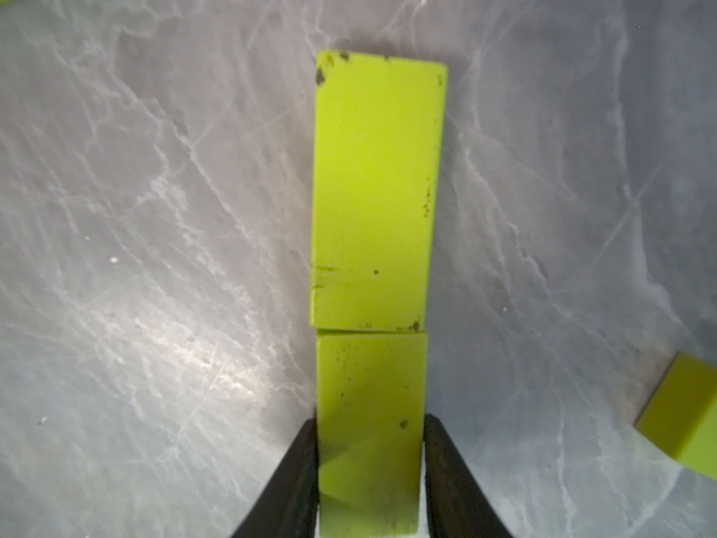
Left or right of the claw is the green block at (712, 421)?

To reach the green block at (712, 421), the hand has to go right.

